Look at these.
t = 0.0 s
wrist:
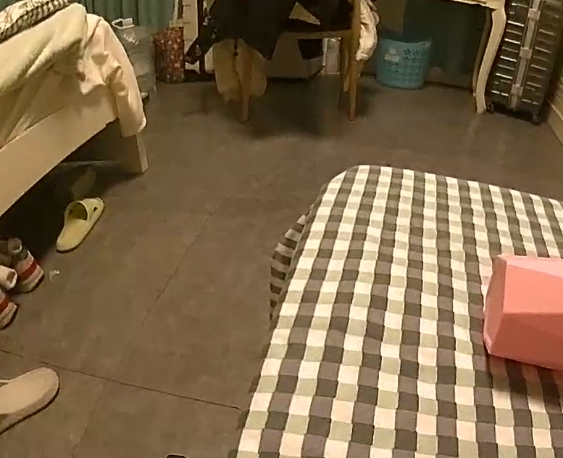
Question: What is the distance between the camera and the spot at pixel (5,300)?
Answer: I'd say 0.94 m.

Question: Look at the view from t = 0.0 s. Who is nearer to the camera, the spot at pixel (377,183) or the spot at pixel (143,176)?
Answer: The spot at pixel (377,183).

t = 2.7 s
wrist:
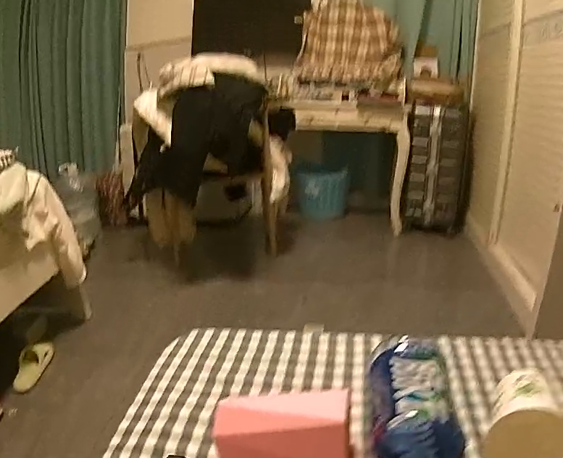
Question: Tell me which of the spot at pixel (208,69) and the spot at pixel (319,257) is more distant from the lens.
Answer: Looks like the spot at pixel (319,257).

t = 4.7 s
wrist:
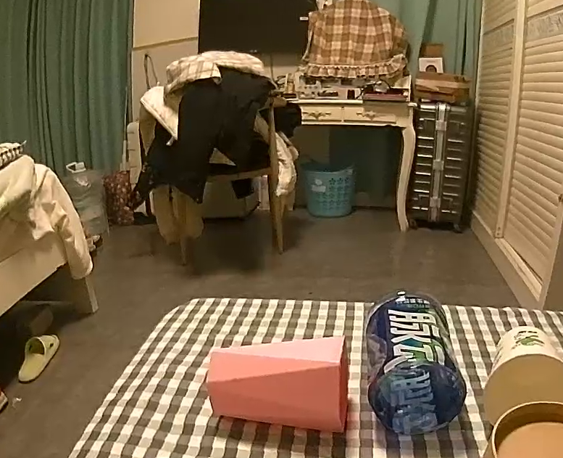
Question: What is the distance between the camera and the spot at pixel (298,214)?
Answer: Around 2.68 m.

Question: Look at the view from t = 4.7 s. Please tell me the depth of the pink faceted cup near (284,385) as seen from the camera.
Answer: The pink faceted cup near (284,385) sits about 0.27 m away.

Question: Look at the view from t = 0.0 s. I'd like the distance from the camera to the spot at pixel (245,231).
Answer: Around 1.20 m.

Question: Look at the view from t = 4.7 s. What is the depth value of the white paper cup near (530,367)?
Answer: It's about 0.25 m away.

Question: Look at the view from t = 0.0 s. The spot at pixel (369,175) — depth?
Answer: Roughly 0.36 m.

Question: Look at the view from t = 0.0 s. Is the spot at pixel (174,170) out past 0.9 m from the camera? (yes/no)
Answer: yes

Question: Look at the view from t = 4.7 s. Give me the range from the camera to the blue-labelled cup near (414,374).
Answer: Estimated at 0.26 m.

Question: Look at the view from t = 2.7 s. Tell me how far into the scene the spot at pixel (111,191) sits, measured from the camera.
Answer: 2.68 m from the camera.

